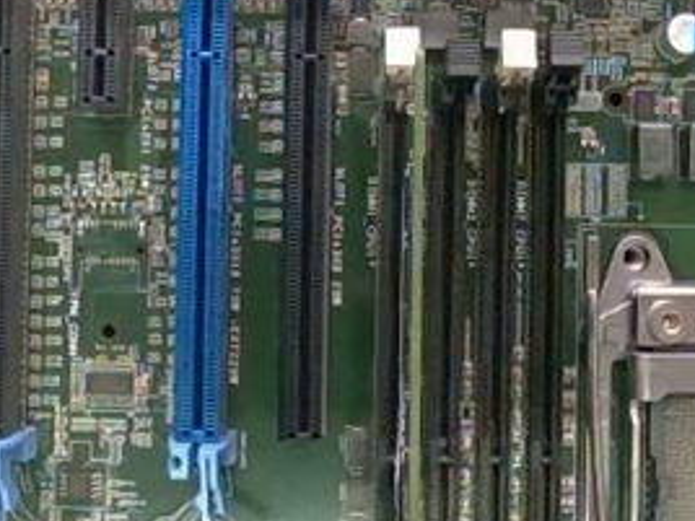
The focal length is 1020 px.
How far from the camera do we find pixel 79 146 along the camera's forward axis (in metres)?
0.21

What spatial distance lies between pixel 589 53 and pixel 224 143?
78 millimetres

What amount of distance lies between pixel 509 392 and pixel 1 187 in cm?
11.1

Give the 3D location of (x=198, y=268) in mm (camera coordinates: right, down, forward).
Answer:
(-29, 1, 204)

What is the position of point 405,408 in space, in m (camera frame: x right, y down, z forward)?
(0.012, 0.030, 0.209)

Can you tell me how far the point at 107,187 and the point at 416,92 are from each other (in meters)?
0.07

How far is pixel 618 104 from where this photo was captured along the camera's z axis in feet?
0.69

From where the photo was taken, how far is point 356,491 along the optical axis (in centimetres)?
21.2

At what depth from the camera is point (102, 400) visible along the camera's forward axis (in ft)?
0.69

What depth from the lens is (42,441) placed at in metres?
0.21

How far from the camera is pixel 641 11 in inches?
8.24

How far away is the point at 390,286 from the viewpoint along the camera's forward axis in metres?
0.21

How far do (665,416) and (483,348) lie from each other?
0.04 meters

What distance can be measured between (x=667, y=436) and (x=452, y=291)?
53 millimetres

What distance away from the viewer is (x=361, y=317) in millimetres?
211

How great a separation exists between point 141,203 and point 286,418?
5.3 cm

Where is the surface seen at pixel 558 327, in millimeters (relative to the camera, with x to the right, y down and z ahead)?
(43, 14, 209)

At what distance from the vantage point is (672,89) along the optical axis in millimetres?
210
